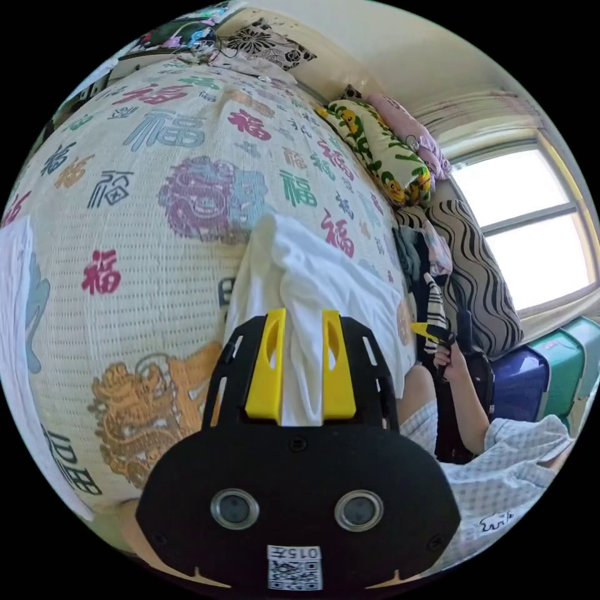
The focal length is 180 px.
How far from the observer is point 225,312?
19.4cm

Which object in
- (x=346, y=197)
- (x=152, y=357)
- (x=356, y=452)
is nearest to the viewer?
(x=356, y=452)

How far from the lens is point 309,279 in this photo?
0.807 ft

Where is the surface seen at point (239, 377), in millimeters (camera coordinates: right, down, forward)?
(-29, 32, 72)

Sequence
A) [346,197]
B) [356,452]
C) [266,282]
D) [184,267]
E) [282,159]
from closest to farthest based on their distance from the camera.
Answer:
[356,452]
[184,267]
[266,282]
[282,159]
[346,197]

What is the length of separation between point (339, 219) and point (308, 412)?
1.403 feet

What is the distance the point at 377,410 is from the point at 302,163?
52.0 cm

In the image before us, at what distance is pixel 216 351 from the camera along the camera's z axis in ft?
0.588

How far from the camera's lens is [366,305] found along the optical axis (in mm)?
399

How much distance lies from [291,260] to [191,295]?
137mm

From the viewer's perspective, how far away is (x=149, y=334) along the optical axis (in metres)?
0.135

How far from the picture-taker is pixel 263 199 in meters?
0.263

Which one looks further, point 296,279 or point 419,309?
point 419,309

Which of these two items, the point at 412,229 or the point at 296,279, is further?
the point at 412,229

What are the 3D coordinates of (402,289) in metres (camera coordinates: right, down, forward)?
(0.414, -0.067, 0.659)

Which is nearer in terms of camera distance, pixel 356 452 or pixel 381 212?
pixel 356 452

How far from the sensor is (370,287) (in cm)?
42.0

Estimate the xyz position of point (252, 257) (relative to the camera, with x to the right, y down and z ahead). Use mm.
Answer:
(-66, -63, 220)

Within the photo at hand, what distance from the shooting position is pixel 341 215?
1.392ft

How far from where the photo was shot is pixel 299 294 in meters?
0.242

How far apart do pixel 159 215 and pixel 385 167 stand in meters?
1.161

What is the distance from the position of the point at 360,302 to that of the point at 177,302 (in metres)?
0.342

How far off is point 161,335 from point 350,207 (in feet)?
1.821
